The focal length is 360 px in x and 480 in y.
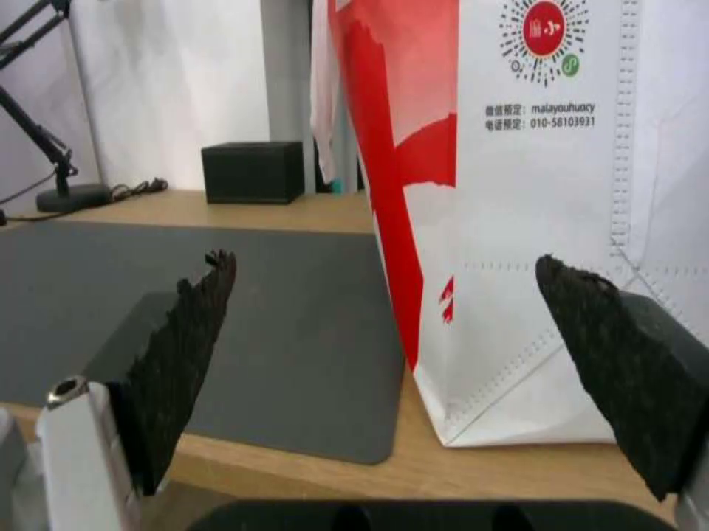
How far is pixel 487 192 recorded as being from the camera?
0.732ft

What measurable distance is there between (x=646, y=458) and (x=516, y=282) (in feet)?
0.50

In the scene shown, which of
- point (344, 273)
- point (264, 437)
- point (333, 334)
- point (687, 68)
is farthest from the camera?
point (344, 273)

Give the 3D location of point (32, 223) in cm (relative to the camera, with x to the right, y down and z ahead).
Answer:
(-68.4, -6.8, 75.2)

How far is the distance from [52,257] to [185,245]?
0.21 meters

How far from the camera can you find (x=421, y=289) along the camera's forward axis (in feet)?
0.81

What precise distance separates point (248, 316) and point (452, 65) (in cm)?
31.1

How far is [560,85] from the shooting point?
0.21m

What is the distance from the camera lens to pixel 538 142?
8.40 inches

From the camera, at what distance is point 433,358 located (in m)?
0.25

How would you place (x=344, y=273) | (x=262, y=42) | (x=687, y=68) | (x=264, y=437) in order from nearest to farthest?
(x=687, y=68), (x=264, y=437), (x=344, y=273), (x=262, y=42)

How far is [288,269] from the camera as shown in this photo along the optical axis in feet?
1.73

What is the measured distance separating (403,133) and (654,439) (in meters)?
0.18

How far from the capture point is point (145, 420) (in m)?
0.08

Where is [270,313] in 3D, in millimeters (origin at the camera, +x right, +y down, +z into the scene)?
(-103, 42, 431)

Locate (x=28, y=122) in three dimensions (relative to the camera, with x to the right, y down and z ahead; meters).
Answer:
(-0.758, -0.249, 0.823)

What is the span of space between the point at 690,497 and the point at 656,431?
1.0cm

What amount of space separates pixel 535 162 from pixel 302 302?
302 mm

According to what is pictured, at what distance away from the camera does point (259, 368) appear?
1.147 ft

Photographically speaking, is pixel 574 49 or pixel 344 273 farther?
pixel 344 273

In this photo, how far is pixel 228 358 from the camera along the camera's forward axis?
1.186 ft

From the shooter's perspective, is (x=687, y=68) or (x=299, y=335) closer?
(x=687, y=68)

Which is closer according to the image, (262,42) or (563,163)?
(563,163)
